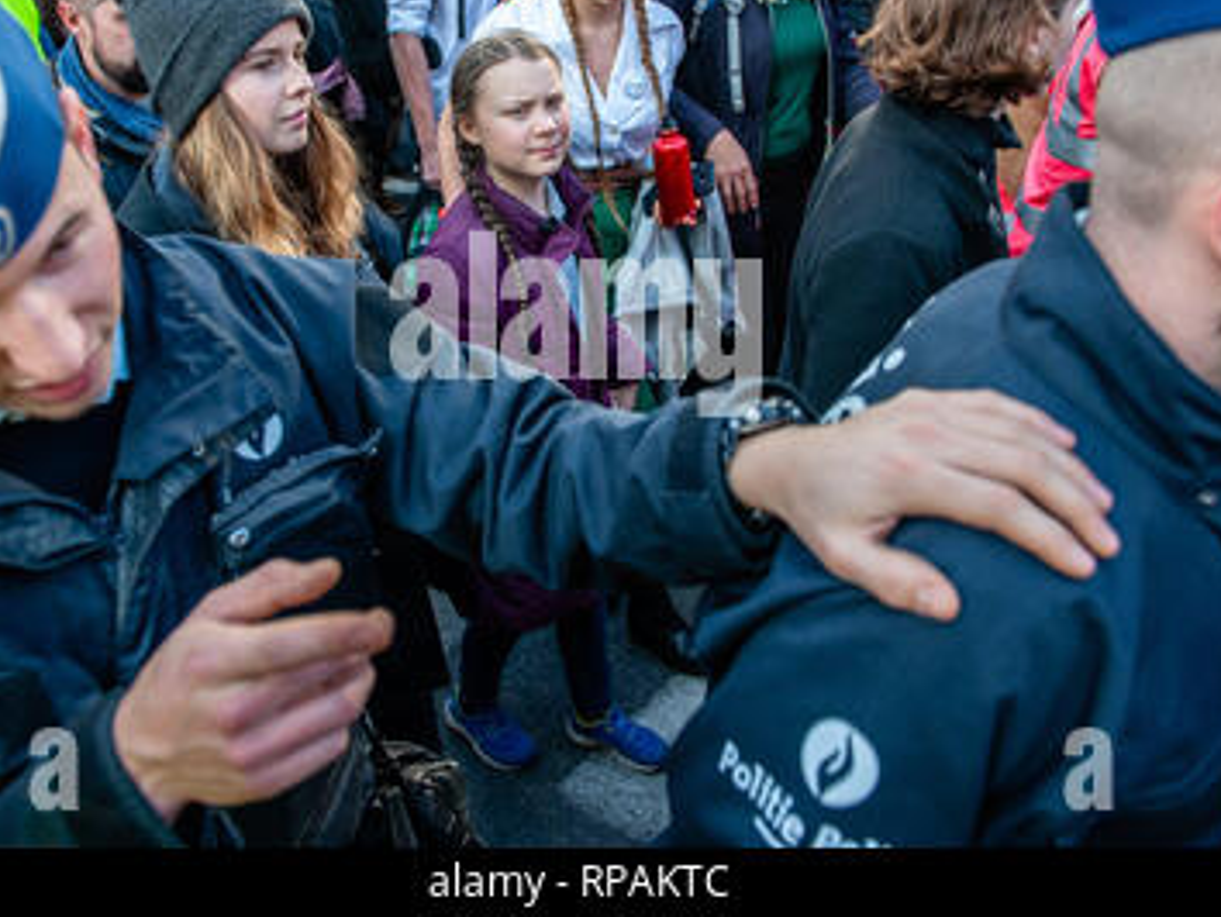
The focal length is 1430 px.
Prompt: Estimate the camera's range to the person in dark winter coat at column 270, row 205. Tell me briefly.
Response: That's 2.26 m.

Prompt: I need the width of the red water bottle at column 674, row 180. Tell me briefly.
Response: I'd put it at 0.07 m.

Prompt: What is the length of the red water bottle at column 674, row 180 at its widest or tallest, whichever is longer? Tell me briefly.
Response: 0.19 m.

